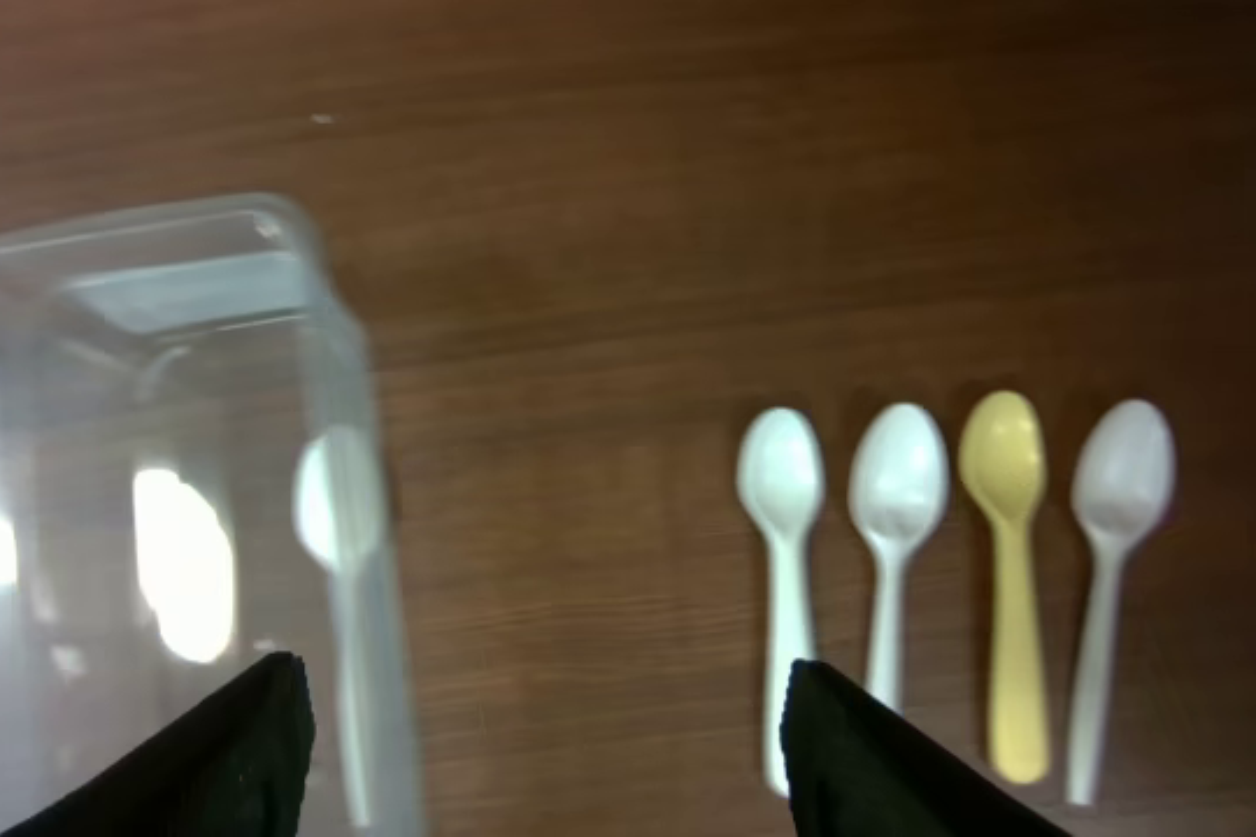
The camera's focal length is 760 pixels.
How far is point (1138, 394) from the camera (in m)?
0.332
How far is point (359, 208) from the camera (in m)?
0.357
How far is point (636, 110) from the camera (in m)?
0.360
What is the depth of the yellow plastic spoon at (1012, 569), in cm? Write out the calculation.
Real size ≈ 15.9 cm
Edges: (994, 394), (1035, 780)
Size in the image = sqrt((1035 - 994)^2 + (780 - 394)^2) = 388 px
Depth = focal length * real size / size in the image = 760 * 15.9 / 388 = 31.1 cm
